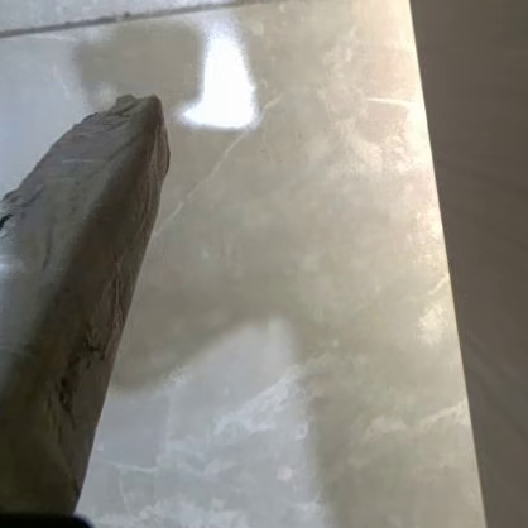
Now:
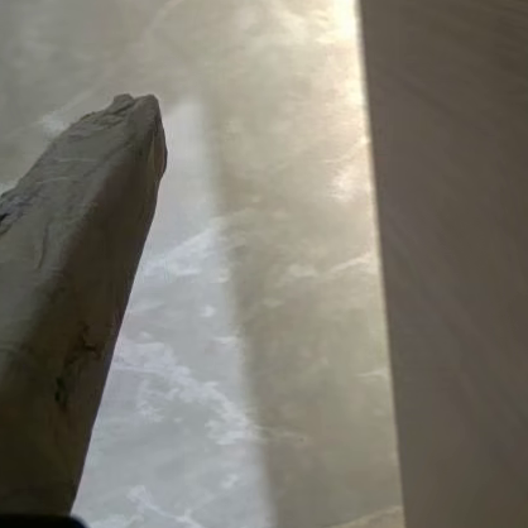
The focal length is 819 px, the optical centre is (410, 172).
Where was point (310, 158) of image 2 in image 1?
[392, 296]
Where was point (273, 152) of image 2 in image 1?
[352, 290]
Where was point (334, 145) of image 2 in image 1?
[417, 281]
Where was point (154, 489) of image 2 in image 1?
out of view
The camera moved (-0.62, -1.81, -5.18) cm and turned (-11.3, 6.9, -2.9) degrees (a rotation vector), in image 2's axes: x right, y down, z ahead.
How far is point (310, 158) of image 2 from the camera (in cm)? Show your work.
Same point in image 1: (392, 296)
Lens distortion: small
Corrected for the turn = (392, 296) rotated by (11.3, -6.9, 2.9) degrees = (291, 130)
Parallax in y = 130 - 158 = -28 px
Pixels from centre = 130 - 172 = -42 px
Depth = (focal length * move down - pixels from centre * move ahead) / parallax = (819 * (-1.81) - (-42) * (-5.18)) / (-28) = (-1482.39 - 217.56) / (-28) = -1699.95 / (-28) = 60.7 cm
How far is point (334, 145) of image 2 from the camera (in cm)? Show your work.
Same point in image 1: (417, 281)
Lens distortion: small
Corrected for the turn = (417, 281) rotated by (11.3, -6.9, 2.9) degrees = (317, 117)
Parallax in y = 117 - 145 = -28 px
Pixels from centre = 117 - 172 = -55 px
Depth = (focal length * move down - pixels from centre * move ahead) / parallax = (819 * (-1.81) - (-55) * (-5.18)) / (-28) = (-1482.39 - 284.9) / (-28) = -1767.29 / (-28) = 63.1 cm
